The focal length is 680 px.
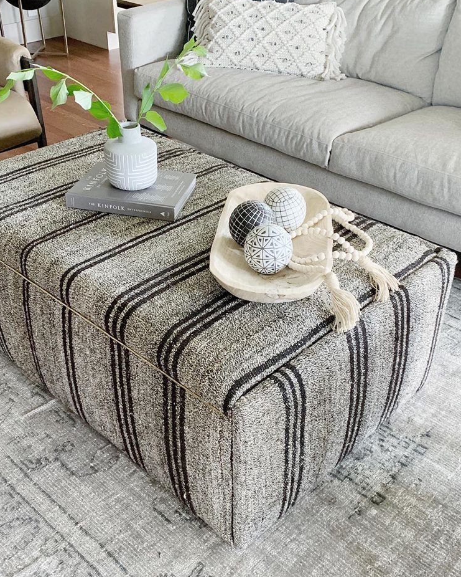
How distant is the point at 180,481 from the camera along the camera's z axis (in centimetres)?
136

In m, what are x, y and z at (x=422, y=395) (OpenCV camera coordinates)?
(0.50, 0.28, 1.74)

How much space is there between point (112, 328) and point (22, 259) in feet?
1.09

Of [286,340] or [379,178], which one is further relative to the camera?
[379,178]

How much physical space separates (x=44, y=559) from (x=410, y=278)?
95 cm

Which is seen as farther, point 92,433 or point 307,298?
point 92,433

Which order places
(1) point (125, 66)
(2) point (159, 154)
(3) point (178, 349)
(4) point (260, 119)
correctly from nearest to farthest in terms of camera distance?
1. (3) point (178, 349)
2. (2) point (159, 154)
3. (4) point (260, 119)
4. (1) point (125, 66)

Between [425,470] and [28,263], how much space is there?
101 cm

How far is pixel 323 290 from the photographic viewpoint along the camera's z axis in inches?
54.7

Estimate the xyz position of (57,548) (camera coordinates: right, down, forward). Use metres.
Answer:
(-0.35, 0.52, 1.35)

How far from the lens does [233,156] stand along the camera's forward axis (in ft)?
8.60

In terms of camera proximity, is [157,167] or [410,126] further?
[410,126]

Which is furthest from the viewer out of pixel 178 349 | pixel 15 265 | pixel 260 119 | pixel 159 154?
pixel 260 119

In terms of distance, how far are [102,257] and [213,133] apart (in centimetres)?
131

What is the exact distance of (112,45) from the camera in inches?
184

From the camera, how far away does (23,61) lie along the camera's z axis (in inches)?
105

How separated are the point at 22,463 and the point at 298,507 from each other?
2.07 feet

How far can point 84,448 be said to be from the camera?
1.58m

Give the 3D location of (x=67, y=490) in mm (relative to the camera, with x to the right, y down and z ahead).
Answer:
(-356, 440, 1476)

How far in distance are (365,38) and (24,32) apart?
8.17 feet

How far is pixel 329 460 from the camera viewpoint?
1.43 metres

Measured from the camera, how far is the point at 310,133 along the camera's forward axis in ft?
7.55

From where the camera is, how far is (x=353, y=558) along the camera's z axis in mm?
1330
